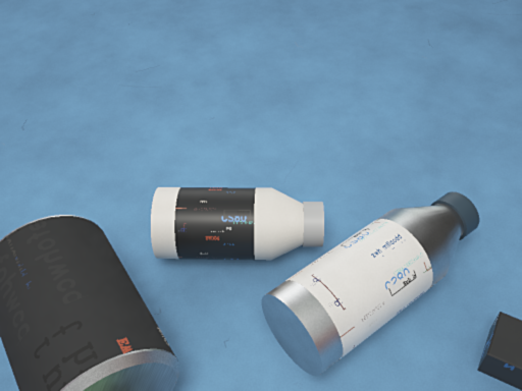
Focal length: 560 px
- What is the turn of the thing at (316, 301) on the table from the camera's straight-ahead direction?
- 53 deg
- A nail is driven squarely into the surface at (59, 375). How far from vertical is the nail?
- 24 deg
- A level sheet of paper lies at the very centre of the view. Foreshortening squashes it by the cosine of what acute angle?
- 43 deg
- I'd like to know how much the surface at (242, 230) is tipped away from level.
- 51 deg
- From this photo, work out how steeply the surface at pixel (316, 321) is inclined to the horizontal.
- 27 deg
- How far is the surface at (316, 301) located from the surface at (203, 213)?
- 10 cm
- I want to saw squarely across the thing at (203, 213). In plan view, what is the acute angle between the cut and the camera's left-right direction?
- 87 deg
